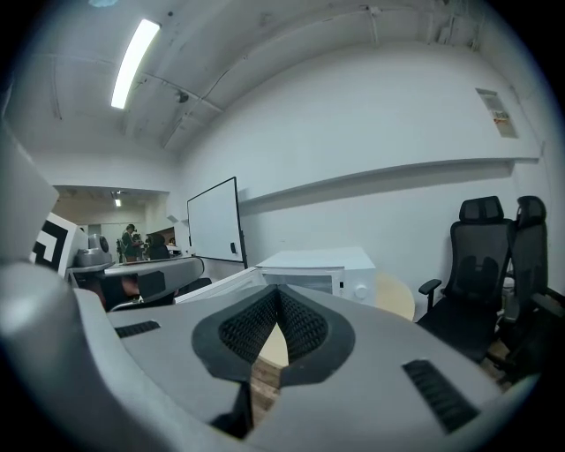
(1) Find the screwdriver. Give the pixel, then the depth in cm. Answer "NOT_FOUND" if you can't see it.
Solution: NOT_FOUND
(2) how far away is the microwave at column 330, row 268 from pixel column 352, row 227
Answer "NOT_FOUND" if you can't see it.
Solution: Approximately 78.5 cm
